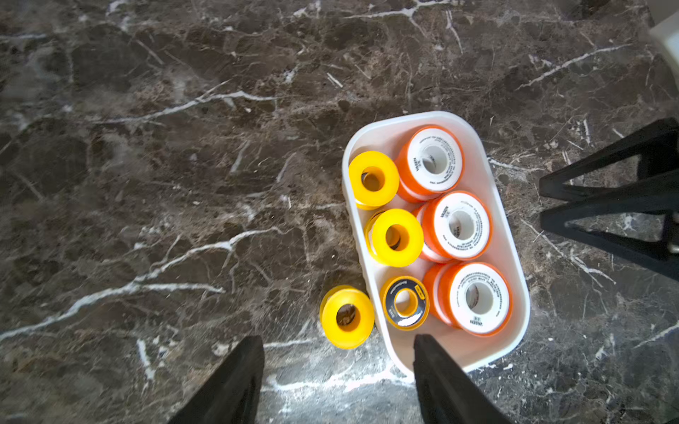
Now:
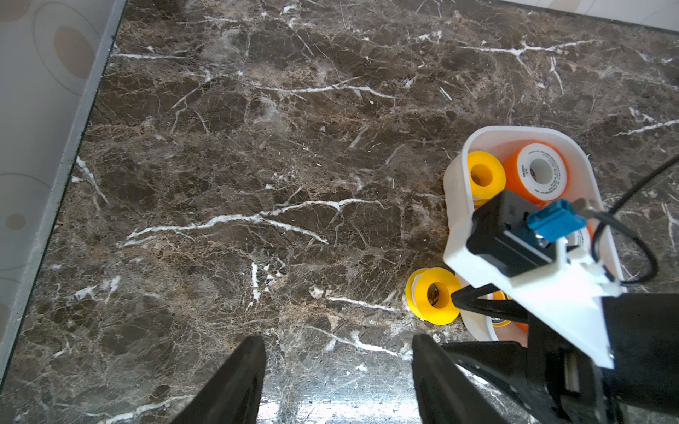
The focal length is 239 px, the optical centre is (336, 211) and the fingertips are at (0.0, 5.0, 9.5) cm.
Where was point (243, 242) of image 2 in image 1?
[121, 320]
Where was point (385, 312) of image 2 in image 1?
[301, 346]
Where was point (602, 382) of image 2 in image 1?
out of view
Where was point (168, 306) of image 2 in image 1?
[42, 421]
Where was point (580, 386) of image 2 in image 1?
out of view
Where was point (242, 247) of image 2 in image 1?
[121, 326]
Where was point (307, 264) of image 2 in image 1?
[204, 322]
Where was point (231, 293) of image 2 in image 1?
[119, 381]
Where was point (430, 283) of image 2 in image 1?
[338, 307]
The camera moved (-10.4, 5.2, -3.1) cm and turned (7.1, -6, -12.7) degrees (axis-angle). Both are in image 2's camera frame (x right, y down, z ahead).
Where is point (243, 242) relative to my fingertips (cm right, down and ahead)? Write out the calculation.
Same point in image 1: (121, 320)
Lens distortion: small
With the camera's turn undone = (121, 320) rotated by (-7.1, 6, 12.7) degrees = (133, 299)
Disparity in x = 133 - 243 = -110 px
Pixels from centre = 133 - 336 = -203 px
Depth = (focal length * move right - pixels from centre * move ahead) / disparity = (239 * (-10.4) - (-203) * (-3.1)) / (-110) = (-2485.6 - 629.3) / (-110) = -3114.9 / (-110) = 28.3 cm
Right of the camera ~ -11.1 cm
Down from the camera ~ 3.5 cm
From the fingertips = (right, down, depth) - fingertips = (-11.1, 3.5, 28.3) - (0.0, 5.0, 9.5) = (-11.1, -1.5, 18.8) cm
Would the fingertips close on that exact spot? no
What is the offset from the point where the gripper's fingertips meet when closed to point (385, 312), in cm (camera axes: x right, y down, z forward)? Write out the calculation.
Same point in image 1: (301, 346)
Lens distortion: small
With the camera's turn undone = (301, 346) rotated by (-7.1, 6, 12.7) degrees = (290, 376)
Disparity in x = 290 - 385 = -95 px
Pixels from centre = 290 - 336 = -46 px
Depth = (focal length * move right - pixels from centre * move ahead) / disparity = (239 * (-10.4) - (-46) * (-3.1)) / (-95) = (-2485.6 - 142.6) / (-95) = -2628.2 / (-95) = 27.7 cm
Right of the camera ~ 5.6 cm
Down from the camera ~ 11.0 cm
From the fingertips = (right, down, depth) - fingertips = (5.6, 11.0, 27.7) - (0.0, 5.0, 9.5) = (5.6, 6.0, 18.2) cm
Would the fingertips close on that exact spot? no
